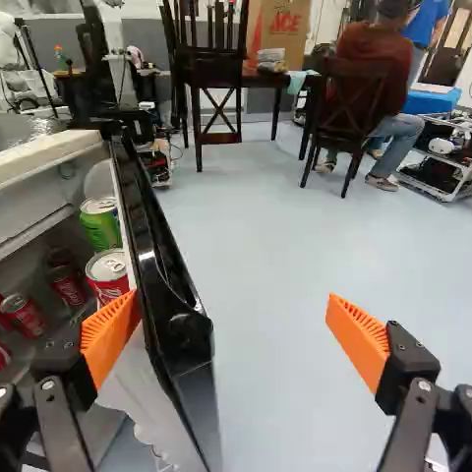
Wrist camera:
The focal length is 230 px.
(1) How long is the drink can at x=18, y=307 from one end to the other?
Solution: About 108 mm.
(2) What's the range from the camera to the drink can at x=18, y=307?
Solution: About 481 mm.
